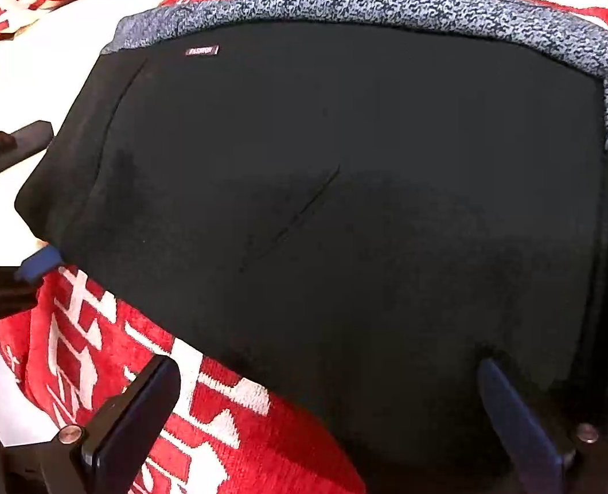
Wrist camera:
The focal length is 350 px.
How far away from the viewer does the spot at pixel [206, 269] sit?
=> 5.9in.
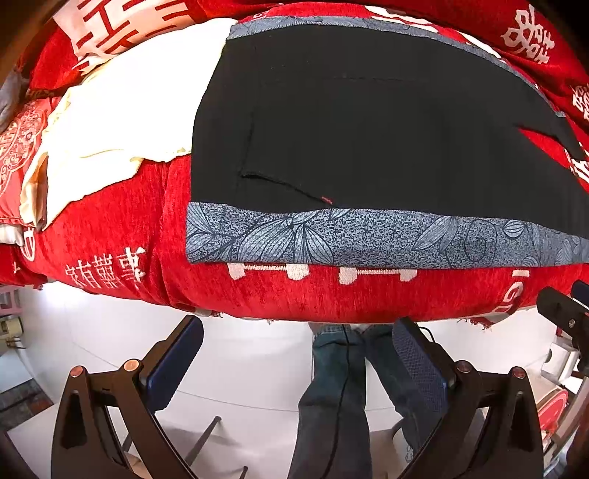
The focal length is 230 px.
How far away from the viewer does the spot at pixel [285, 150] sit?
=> 6.6in.
